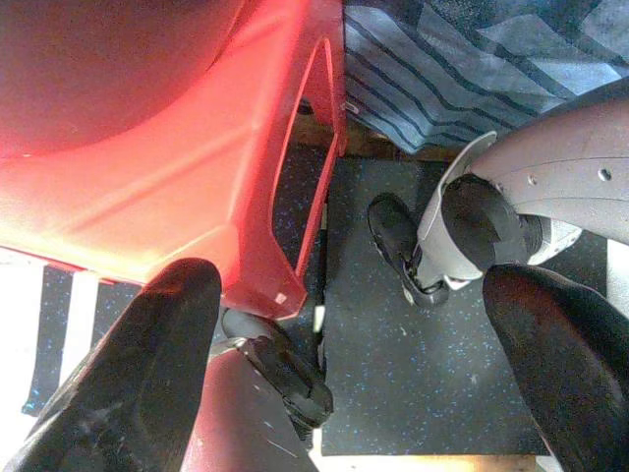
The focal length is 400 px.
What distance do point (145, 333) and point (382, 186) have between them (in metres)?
0.624

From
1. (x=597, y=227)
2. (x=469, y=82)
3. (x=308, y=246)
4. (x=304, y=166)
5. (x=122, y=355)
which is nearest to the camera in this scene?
(x=122, y=355)

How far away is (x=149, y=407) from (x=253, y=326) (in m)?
0.577

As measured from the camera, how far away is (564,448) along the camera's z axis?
0.230 feet

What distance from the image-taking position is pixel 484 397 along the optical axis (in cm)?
65.6

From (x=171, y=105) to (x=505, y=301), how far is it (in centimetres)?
19.4

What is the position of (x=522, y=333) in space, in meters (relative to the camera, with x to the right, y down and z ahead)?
(0.044, 0.022, 0.084)

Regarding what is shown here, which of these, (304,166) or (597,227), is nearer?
(597,227)

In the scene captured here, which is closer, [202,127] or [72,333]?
[202,127]

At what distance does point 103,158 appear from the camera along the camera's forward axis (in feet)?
0.693

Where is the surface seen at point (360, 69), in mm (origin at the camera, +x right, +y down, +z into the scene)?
(53, -198, 478)

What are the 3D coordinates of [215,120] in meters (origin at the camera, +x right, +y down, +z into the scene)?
(-0.055, -0.062, 0.218)

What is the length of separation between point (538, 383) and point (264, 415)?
0.163m

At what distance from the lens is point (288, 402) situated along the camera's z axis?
0.266 metres

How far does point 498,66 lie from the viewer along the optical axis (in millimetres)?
367

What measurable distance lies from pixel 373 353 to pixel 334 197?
0.268m

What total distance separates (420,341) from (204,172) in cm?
54.1

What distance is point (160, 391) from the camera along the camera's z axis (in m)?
0.064

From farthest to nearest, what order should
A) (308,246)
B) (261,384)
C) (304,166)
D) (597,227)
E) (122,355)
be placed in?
(304,166) → (308,246) → (261,384) → (597,227) → (122,355)

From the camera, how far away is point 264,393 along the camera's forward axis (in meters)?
0.241

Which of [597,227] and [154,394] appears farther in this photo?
[597,227]

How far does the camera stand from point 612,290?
2.204 ft

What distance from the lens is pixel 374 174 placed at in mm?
667
